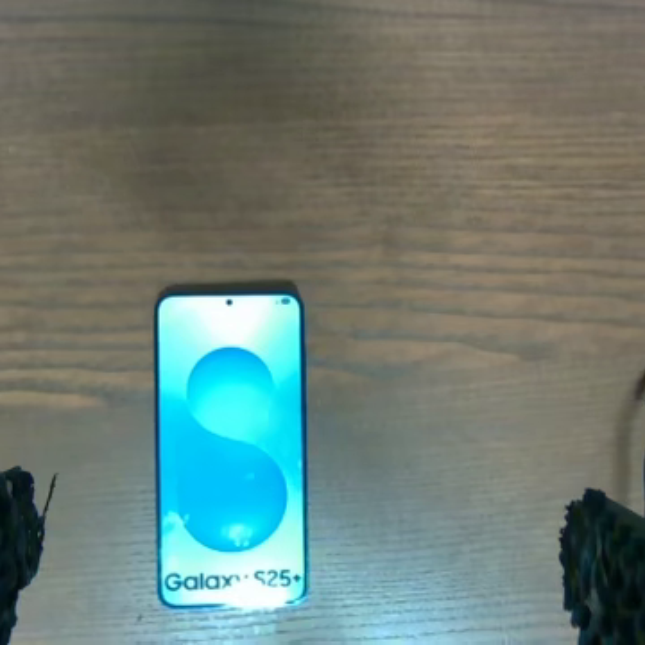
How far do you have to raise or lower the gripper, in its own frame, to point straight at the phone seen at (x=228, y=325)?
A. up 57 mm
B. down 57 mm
B
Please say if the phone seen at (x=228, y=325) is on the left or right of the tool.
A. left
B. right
A
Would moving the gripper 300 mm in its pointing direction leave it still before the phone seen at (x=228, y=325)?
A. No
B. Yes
A
